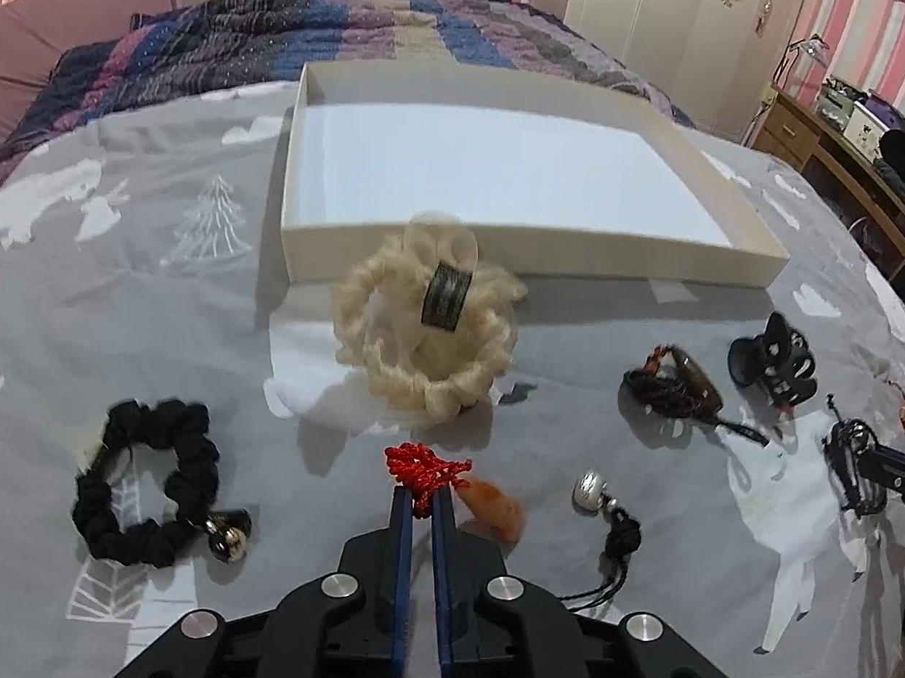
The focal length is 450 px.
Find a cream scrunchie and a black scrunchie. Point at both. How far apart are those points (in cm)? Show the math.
Cream scrunchie: at (434, 371), depth ≈ 17.8 cm
Black scrunchie: at (176, 427), depth ≈ 14.6 cm
Offset in the image plane ≈ 9.6 cm
Depth offset = 17.8 - 14.6 = 3.2 cm
Straight-line distance = √(offset in the image plane² + depth offset²) = √(9.6² + 3.2²) = 10.1 cm
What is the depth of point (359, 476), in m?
0.159
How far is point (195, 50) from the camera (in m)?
1.035
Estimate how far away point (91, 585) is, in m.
0.122
